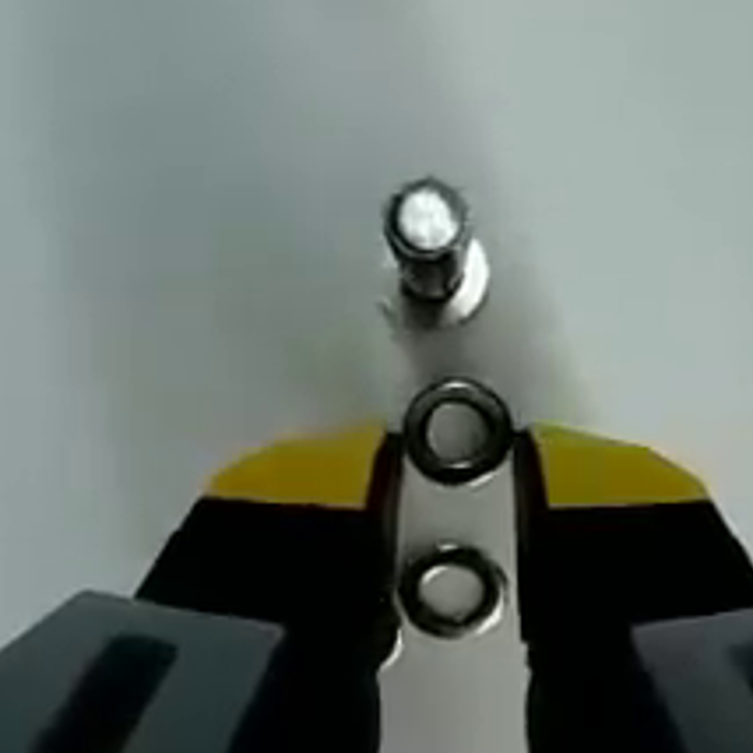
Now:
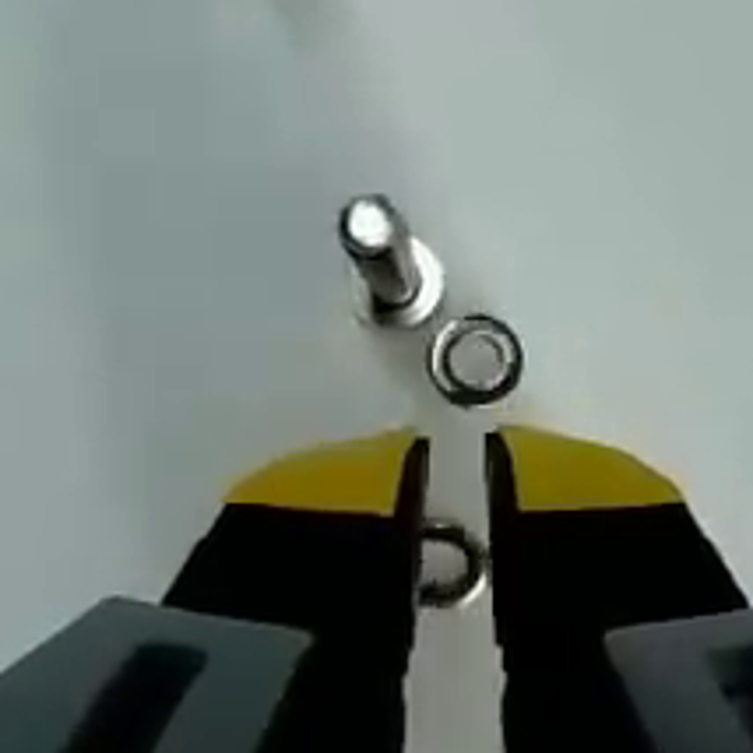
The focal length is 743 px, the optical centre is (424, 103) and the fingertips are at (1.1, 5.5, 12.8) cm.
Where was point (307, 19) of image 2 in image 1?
out of view
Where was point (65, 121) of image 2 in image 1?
[69, 50]
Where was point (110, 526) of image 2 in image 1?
[85, 504]
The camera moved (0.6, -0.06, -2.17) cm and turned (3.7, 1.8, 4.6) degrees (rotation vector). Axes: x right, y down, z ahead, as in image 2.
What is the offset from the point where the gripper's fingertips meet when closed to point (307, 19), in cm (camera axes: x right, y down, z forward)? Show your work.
Match in image 1: out of view, so can't triangulate
Depth by eye: about 17.8 cm
Right of the camera = (x - centre x) * depth / focal length = (307 - 424) * 17.8 / 743 = -2.8 cm
Down from the camera = (y - centre y) * depth / focal length = (19 - 103) * 17.8 / 743 = -2.0 cm
Offset = (right, down, depth) - fingertips = (-2.8, -2.0, 17.8) - (1.1, 5.5, 12.8) = (-3.9, -7.5, 5.0) cm
Is that point where the fingertips would close? no
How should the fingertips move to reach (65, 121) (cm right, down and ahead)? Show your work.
Match in image 1: (69, 50)
Lens distortion: too large to triangulate
Depth by eye: about 16.9 cm
Right of the camera: about -8.9 cm
Down from the camera: about 0.4 cm
Offset = (right, down, depth) - fingertips = (-8.9, 0.4, 16.9) - (1.1, 5.5, 12.8) = (-10.0, -5.1, 4.1) cm
Is that point where the fingertips would close? no
